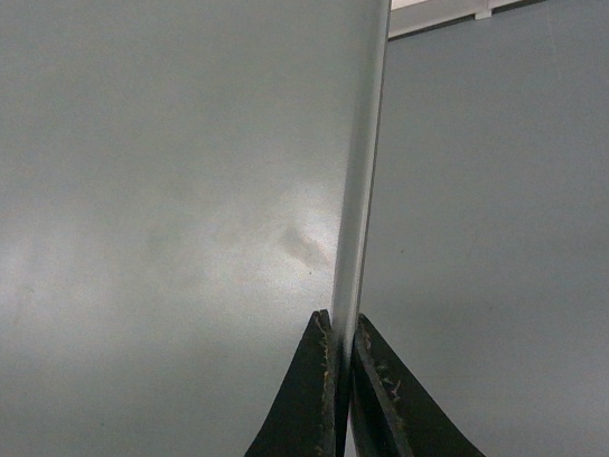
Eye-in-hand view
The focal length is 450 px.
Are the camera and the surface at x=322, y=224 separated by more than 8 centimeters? Yes.
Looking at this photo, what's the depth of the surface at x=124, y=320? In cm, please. Around 12.4 centimeters.
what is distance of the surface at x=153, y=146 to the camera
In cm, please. 14.0 centimeters from the camera.
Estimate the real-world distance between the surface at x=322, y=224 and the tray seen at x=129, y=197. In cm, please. Close to 6.3 centimeters.
